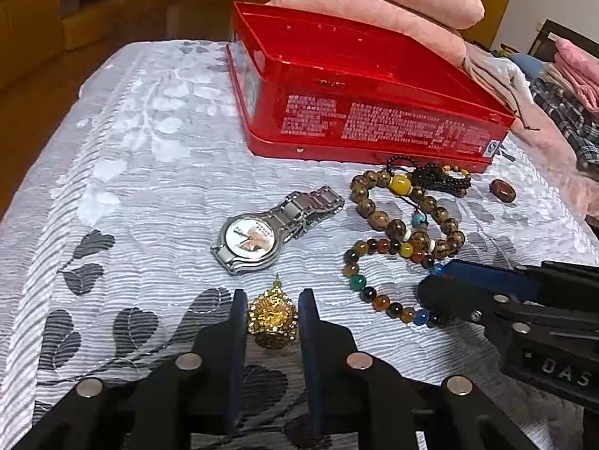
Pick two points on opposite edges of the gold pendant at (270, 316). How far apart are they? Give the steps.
True size ≈ 2.3 cm
Endpoints: (258, 296), (286, 344)
Size in pixels = sqrt((286 - 258)^2 + (344 - 296)^2) = 56 px
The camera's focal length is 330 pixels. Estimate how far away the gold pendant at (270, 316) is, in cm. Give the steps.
Distance = focal length * true size / size in pixels = 330 * 2.3 / 56 = 13.6 cm
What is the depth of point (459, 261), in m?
0.168
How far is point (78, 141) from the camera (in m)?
0.199
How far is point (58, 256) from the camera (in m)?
0.137
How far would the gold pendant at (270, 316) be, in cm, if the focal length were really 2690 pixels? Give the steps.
Distance = focal length * true size / size in pixels = 2690 * 2.3 / 56 = 110.5 cm
